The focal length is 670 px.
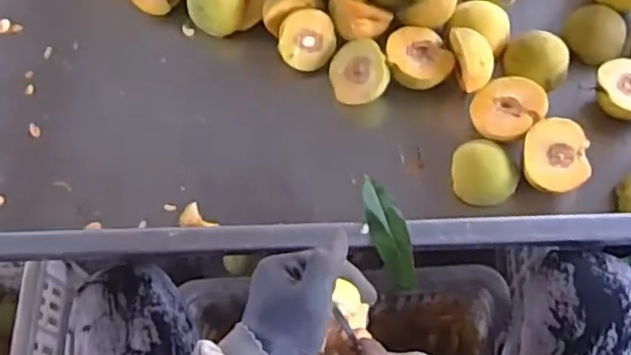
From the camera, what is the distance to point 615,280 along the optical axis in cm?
50.7

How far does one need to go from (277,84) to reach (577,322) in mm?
343

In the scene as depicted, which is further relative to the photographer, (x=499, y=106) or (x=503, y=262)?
(x=503, y=262)

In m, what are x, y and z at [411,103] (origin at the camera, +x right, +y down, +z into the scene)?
(0.094, -0.073, 0.649)

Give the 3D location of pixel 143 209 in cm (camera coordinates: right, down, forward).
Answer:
(-15.8, 2.9, 60.9)

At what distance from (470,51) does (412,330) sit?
0.336m

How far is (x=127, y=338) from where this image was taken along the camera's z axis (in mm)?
584

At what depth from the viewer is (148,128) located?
641 millimetres

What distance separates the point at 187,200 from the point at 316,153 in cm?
12.6

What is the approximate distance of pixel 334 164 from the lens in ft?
1.987

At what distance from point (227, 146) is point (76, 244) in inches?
6.29

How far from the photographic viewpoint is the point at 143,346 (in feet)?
1.914

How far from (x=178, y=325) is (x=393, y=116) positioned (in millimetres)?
282

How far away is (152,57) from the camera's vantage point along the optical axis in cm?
67.7

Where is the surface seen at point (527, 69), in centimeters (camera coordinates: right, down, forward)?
(19.9, -10.1, 62.3)

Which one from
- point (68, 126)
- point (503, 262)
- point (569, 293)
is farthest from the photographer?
point (503, 262)

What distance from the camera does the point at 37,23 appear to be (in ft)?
2.307

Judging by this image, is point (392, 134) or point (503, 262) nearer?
point (392, 134)

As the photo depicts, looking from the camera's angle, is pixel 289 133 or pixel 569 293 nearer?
pixel 569 293

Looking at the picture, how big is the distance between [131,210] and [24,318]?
205 mm

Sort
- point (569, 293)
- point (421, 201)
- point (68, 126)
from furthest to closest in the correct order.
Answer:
point (68, 126)
point (421, 201)
point (569, 293)

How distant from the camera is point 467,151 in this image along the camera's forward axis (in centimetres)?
58.9

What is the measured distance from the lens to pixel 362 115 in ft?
2.098
